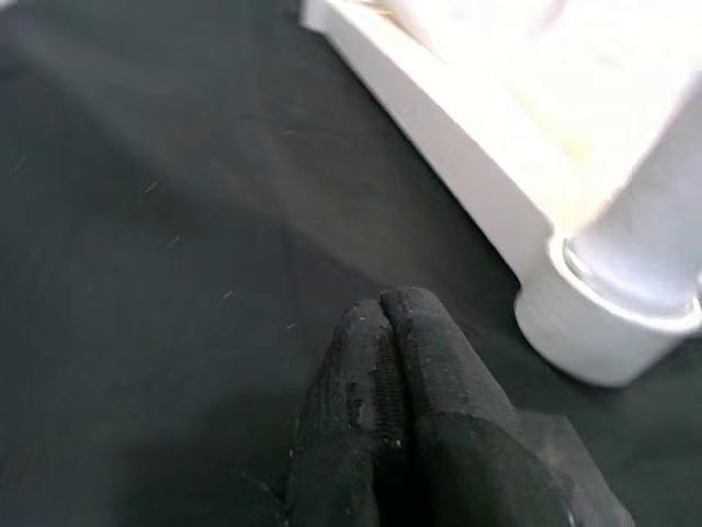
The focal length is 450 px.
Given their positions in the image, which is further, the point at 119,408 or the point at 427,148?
the point at 427,148

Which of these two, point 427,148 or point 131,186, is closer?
point 131,186

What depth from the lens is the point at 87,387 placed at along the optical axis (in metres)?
0.128

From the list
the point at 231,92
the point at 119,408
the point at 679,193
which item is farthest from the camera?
the point at 231,92

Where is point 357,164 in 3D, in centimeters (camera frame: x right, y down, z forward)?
(0.1, -6.0, 26.6)

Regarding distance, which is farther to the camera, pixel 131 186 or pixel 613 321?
pixel 131 186

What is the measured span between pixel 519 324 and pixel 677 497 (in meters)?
0.073

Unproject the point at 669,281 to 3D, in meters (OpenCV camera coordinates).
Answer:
(0.105, 0.006, 0.148)

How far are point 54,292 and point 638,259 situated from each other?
0.650 feet

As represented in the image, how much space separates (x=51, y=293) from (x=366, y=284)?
10.8cm

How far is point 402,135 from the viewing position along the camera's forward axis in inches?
10.14

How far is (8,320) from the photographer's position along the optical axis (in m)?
0.139

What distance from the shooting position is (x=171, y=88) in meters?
0.275

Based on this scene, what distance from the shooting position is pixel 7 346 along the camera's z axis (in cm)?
13.2

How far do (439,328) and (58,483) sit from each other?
0.096 m

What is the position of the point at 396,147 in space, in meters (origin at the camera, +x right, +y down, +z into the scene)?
(0.025, -0.069, 0.265)

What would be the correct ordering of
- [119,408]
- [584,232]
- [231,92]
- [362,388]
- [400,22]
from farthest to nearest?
[400,22]
[231,92]
[584,232]
[119,408]
[362,388]

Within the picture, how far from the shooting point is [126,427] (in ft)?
0.348

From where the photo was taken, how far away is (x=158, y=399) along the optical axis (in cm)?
11.3

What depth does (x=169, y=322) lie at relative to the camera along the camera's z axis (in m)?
0.151

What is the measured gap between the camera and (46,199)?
0.182 m

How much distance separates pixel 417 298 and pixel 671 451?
14.5cm

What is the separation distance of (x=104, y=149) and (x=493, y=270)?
0.188 metres
